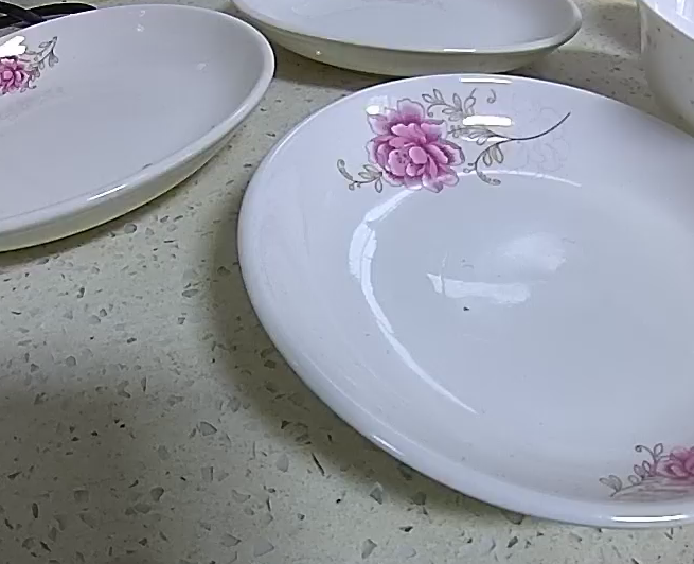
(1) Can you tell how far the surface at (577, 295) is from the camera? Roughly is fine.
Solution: 16 cm.
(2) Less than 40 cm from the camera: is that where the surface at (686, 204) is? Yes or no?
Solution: Yes.
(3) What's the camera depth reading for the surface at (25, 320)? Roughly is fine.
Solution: 15 cm.
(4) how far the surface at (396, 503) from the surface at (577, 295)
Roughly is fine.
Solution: 8 cm.
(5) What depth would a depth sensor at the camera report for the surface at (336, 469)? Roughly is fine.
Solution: 13 cm.
